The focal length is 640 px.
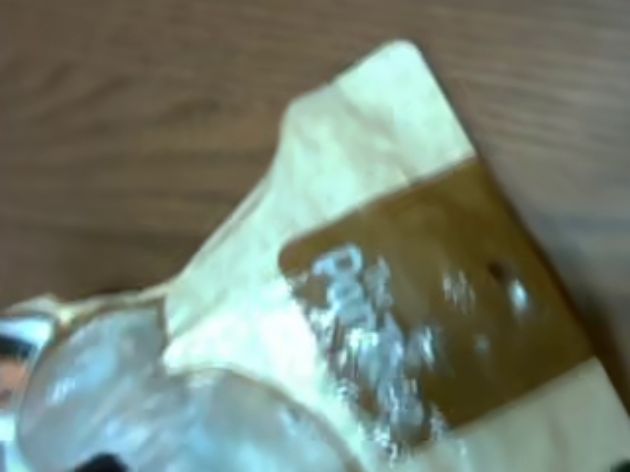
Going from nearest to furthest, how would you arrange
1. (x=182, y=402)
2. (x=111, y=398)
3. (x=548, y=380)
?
(x=548, y=380)
(x=182, y=402)
(x=111, y=398)

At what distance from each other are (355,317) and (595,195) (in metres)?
0.077

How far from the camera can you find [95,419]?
0.229 meters

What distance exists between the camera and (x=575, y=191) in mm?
178

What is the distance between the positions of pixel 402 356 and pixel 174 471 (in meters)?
0.097

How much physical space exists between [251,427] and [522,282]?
0.304 feet

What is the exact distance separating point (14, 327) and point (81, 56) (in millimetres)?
116

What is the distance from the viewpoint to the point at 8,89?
12.14 inches

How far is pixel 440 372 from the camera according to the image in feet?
0.565

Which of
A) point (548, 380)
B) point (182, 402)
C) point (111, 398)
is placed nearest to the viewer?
point (548, 380)

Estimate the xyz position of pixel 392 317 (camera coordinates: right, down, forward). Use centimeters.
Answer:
(2.2, 2.3, 17.7)

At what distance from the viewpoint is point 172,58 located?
0.841ft

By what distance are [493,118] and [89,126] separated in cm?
17.4

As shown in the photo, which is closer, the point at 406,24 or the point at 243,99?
the point at 406,24

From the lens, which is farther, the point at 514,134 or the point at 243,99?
the point at 243,99

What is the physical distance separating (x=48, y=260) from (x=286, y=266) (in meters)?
0.157

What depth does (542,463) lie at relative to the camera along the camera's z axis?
16.9cm

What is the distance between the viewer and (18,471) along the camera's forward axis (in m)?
0.256

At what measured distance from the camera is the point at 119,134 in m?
0.273

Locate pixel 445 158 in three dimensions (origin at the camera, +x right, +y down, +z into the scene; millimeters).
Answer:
(39, -23, 187)

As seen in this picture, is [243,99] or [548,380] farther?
[243,99]

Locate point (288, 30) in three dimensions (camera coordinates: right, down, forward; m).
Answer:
(-0.009, -0.072, 0.228)

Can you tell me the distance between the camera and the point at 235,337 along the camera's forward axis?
190 millimetres
